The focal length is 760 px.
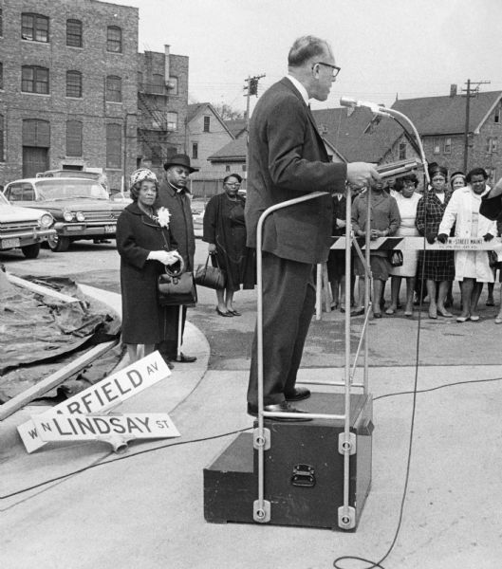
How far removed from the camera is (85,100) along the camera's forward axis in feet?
167

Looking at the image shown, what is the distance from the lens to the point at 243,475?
11.7 ft

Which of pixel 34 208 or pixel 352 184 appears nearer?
pixel 352 184

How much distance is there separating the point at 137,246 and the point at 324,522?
11.3 ft

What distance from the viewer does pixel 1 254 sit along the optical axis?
704 inches

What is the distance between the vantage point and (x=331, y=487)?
3.50 metres

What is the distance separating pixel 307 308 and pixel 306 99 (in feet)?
3.64

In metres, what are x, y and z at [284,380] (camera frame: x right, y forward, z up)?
(0.17, 3.90, -0.49)

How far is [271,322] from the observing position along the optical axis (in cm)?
380

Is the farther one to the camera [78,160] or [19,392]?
[78,160]

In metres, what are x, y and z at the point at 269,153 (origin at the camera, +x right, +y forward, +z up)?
(0.09, 3.78, 0.65)

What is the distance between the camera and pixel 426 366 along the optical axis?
6.85m

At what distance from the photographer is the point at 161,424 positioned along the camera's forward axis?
4855 mm

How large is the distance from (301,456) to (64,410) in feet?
5.97

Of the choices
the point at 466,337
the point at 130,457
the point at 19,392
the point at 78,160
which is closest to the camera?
the point at 130,457

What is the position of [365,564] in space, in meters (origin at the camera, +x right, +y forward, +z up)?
(0.47, 3.14, -1.16)

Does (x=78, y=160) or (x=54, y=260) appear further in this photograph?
(x=78, y=160)

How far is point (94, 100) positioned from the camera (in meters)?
51.2

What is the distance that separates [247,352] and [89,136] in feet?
151

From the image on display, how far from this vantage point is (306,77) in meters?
3.93

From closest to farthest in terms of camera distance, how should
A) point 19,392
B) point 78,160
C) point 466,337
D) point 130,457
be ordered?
point 130,457 → point 19,392 → point 466,337 → point 78,160

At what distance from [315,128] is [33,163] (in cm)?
4882

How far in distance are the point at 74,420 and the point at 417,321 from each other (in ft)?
18.0
